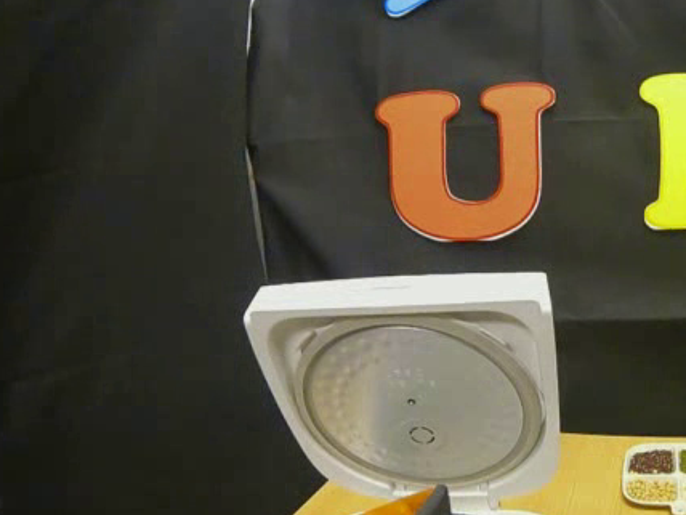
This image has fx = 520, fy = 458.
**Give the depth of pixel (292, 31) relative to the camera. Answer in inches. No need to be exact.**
38 inches

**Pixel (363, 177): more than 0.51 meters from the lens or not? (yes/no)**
Yes

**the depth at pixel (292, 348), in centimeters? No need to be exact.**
39 centimeters

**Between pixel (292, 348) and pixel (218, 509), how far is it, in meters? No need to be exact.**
0.72 meters

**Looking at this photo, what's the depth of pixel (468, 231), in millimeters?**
850 millimeters

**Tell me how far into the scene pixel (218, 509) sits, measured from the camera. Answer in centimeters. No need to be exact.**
89 centimeters

